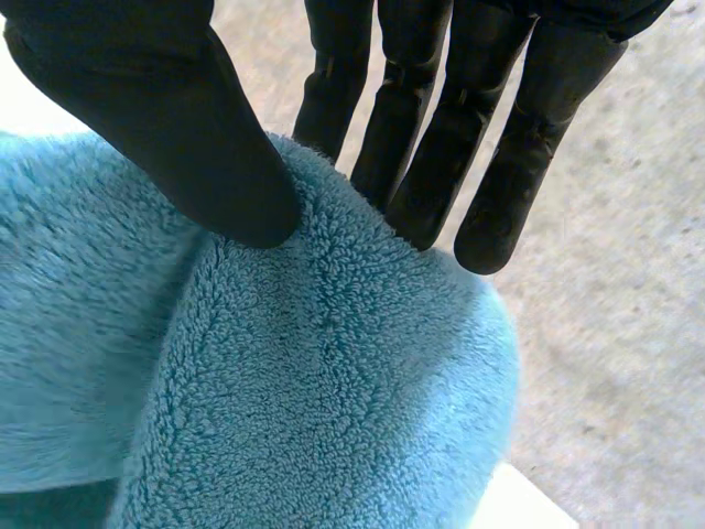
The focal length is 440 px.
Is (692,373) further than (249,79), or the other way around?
(249,79)

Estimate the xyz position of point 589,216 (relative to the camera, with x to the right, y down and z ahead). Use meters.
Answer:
(0.305, -0.056, 0.545)

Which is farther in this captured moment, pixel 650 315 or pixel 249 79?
pixel 249 79

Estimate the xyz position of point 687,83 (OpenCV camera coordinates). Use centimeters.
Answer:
(39.6, -20.7, 50.1)

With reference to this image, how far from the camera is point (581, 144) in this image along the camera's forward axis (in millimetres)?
547

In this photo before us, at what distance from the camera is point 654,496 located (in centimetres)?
52.5

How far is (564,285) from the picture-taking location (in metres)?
0.56

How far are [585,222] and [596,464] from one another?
31.0cm

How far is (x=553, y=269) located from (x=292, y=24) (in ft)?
1.82

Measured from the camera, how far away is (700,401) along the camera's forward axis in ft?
1.66

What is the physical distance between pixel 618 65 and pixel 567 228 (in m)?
0.21

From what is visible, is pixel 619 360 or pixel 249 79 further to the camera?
pixel 249 79

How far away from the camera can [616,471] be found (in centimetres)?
54.0

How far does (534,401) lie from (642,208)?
27.9 centimetres

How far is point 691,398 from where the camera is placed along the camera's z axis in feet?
1.67

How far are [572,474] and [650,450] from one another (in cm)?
9.7

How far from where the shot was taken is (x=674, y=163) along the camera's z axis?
50.8cm

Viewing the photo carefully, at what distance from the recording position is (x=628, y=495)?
1.758 feet

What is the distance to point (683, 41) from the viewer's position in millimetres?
502

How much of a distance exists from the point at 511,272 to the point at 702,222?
21.8 centimetres

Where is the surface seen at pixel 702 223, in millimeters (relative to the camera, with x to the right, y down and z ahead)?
(411, -44, 499)
